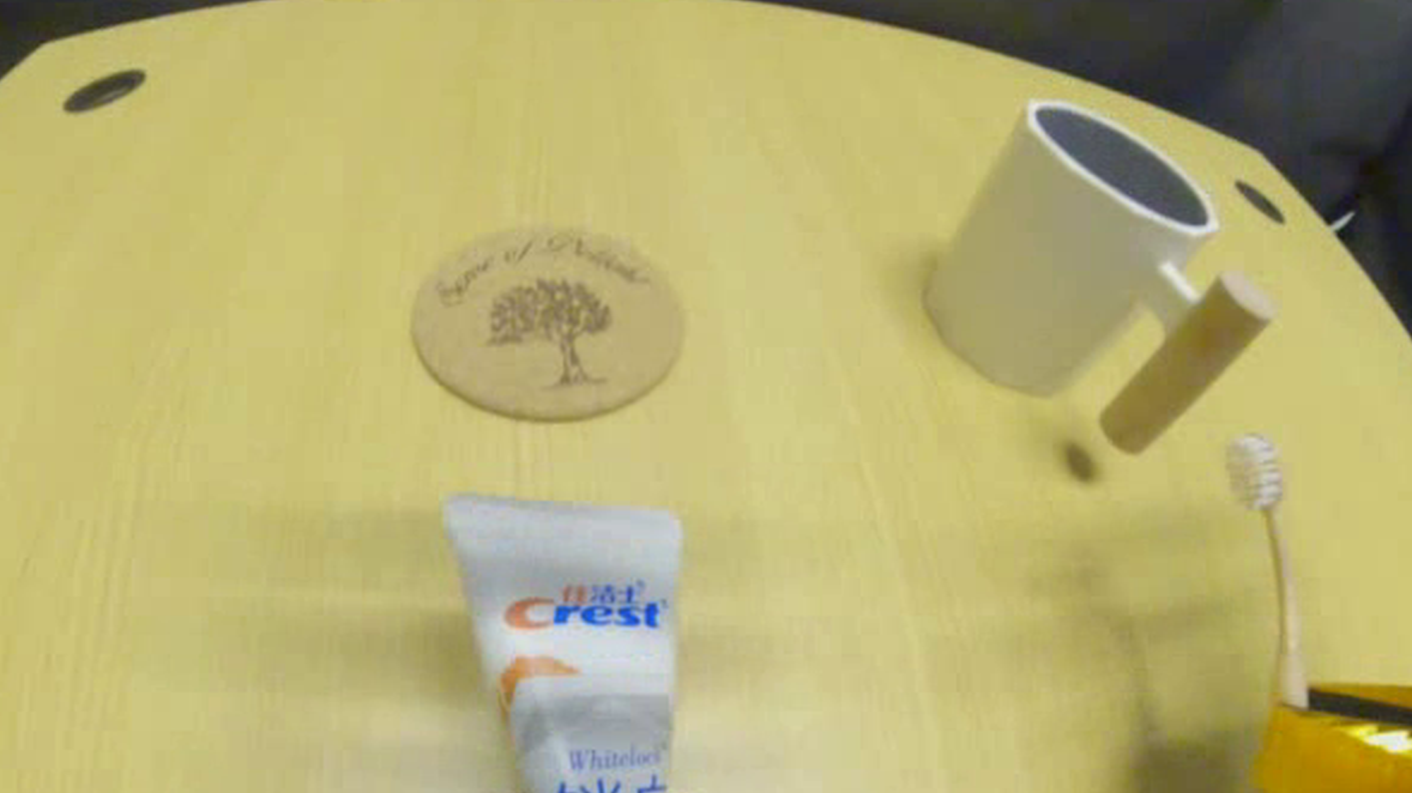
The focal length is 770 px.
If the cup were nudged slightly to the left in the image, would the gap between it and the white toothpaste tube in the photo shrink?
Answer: yes
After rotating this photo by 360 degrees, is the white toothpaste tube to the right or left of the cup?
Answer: left
